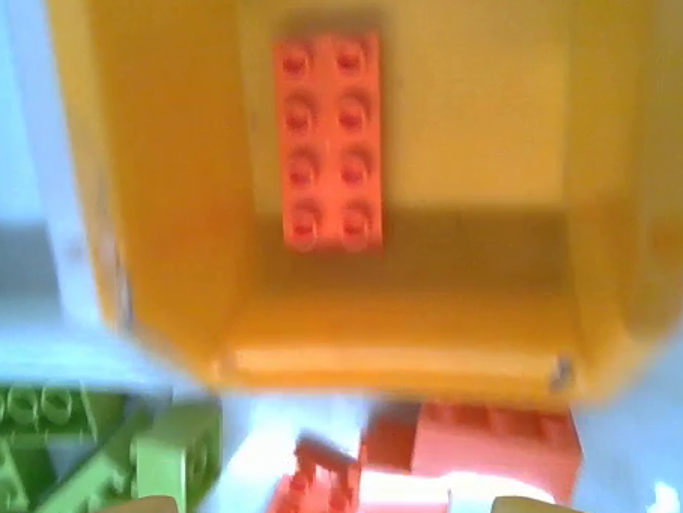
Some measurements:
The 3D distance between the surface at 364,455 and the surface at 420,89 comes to 4.6 inches.
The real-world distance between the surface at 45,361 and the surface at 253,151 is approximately 3.9 inches.
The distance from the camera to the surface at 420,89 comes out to 7.2 inches.
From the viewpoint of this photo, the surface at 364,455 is 7.5 inches away.
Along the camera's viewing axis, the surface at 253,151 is 7.8 inches out.
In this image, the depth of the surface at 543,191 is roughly 7.1 inches.
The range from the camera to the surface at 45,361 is 7.7 inches.
